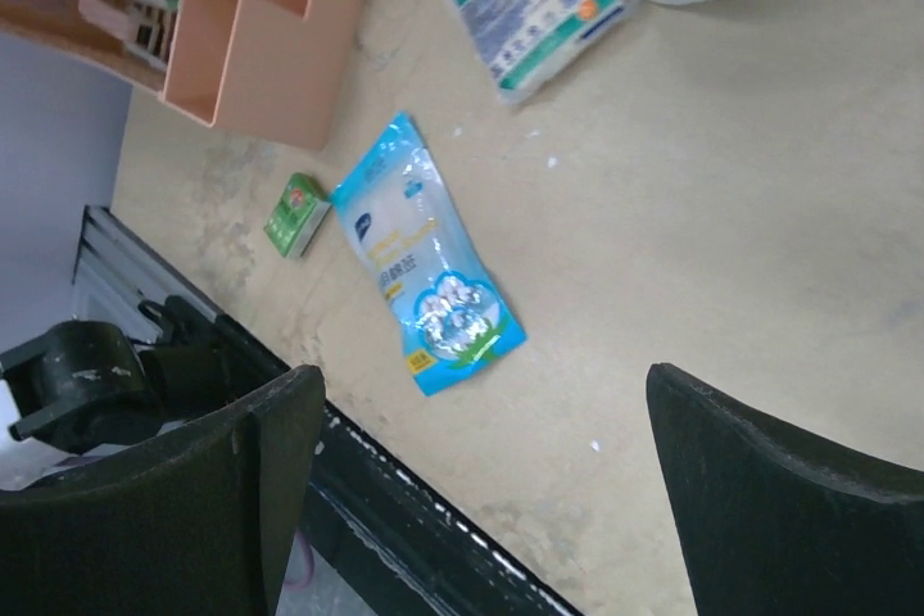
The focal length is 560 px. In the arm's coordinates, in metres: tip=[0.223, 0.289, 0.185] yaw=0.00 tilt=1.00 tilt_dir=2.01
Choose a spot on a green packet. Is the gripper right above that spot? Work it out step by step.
Green packet: pixel (300, 211)
Going straight down, the gripper lands at: (667, 337)
Gap right in the image ≈ -0.262 m
Gap up in the image ≈ 0.086 m
Image right, in the arm's axes = (cos(yaw), sin(yaw)) = (cos(0.00), sin(0.00)) = (1.000, 0.000)
Image up, in the arm's axes = (-sin(yaw), cos(yaw)) = (0.000, 1.000)
Move = gap right × image right + gap up × image up = -0.262 × (1.000, 0.000) + 0.086 × (0.000, 1.000) = (-0.262, 0.086) m
Goal = tip + move = (0.223, 0.289) + (-0.262, 0.086) = (-0.039, 0.375) m
Distance to move = √((-0.262)² + 0.086²) = 0.276 m
Lined up (within 0.02 m)? 0.276 ≥ 0.02, so no
